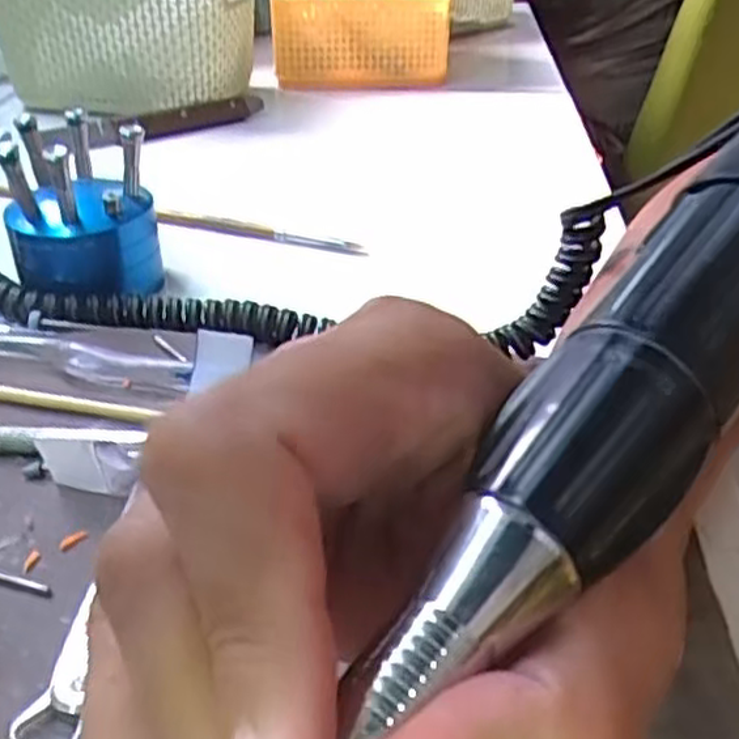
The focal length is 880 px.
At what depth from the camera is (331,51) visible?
0.622m

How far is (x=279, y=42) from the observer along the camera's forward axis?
625 millimetres

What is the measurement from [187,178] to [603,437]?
0.501 metres

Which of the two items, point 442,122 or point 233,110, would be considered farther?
point 442,122

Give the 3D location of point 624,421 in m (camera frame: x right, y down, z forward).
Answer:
(0.035, 0.007, 0.121)

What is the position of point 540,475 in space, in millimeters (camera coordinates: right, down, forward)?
(23, 14, 118)

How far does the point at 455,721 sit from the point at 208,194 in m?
0.531

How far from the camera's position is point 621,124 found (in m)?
1.092

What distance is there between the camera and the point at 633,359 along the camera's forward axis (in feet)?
0.410

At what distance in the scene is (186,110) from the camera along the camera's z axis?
0.549 meters

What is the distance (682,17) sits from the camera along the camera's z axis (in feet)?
3.022

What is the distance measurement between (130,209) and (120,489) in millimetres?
137

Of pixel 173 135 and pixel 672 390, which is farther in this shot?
pixel 173 135

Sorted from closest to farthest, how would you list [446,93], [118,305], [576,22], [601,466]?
[601,466], [118,305], [446,93], [576,22]

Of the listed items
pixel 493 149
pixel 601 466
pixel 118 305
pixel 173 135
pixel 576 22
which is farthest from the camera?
pixel 576 22

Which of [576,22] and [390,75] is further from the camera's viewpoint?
[576,22]

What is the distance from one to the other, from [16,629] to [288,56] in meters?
0.495

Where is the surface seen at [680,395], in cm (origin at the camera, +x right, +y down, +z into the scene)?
(4.4, 0.4, 12.4)

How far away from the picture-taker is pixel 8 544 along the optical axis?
243 millimetres

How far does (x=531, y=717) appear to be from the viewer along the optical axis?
0.335 ft

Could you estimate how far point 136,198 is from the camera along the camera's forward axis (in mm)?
358

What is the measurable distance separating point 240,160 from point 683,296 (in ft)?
1.585

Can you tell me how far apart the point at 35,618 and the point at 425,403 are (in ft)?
0.473
